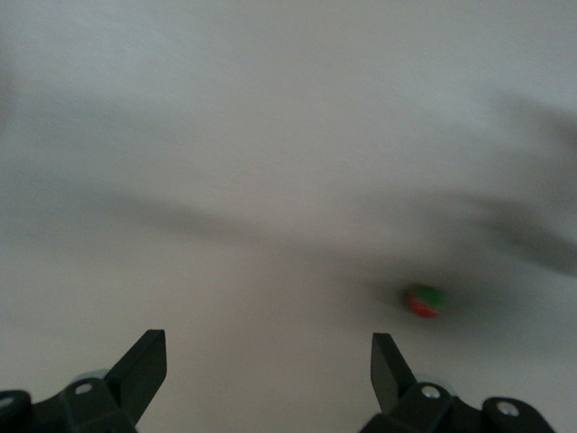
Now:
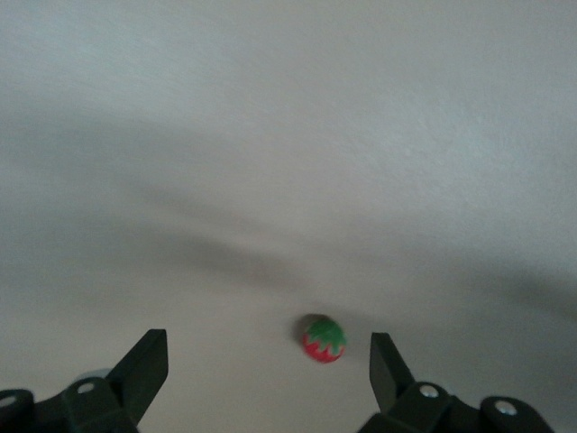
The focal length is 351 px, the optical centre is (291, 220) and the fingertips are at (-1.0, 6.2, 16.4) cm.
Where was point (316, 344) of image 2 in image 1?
[420, 303]
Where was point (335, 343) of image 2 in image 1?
[433, 302]
